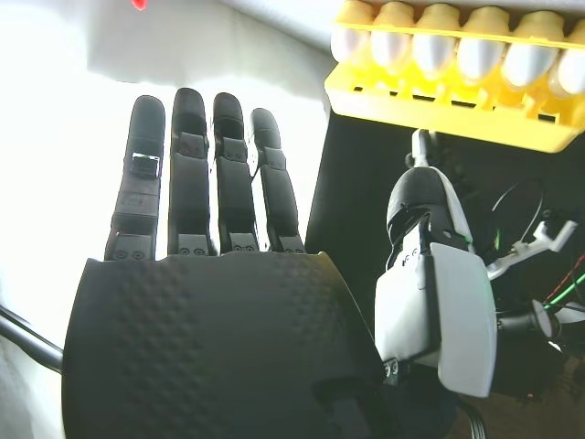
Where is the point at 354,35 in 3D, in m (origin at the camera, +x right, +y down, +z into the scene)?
(0.067, -0.218, 0.320)

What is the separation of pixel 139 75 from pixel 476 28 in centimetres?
36.7

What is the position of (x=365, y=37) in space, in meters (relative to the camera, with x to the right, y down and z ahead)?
(0.079, -0.215, 0.319)

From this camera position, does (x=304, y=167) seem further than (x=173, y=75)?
Yes

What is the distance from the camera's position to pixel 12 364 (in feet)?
1.095

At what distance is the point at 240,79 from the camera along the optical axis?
1.452 ft

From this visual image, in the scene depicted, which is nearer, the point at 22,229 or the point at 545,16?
the point at 545,16

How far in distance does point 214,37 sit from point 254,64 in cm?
7.5

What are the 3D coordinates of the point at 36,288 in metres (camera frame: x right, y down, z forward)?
(-0.317, 0.074, 0.340)

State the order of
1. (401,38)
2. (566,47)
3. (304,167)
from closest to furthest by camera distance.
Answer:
1. (566,47)
2. (401,38)
3. (304,167)

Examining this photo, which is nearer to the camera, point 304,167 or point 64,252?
point 64,252

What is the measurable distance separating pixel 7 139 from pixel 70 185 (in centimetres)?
7.1

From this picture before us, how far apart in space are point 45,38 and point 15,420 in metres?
0.459

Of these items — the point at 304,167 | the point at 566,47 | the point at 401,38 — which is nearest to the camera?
the point at 566,47

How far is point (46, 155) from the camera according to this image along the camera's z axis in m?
0.311

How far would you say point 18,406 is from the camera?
34.7 cm

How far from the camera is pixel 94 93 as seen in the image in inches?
12.65

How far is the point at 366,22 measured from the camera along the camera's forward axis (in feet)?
1.014

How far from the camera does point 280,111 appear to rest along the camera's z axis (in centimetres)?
51.6

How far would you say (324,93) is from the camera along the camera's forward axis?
0.595 m

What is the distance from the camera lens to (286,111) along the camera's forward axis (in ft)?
1.732

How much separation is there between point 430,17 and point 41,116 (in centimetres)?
41.4

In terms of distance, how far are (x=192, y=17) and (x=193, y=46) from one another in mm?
34
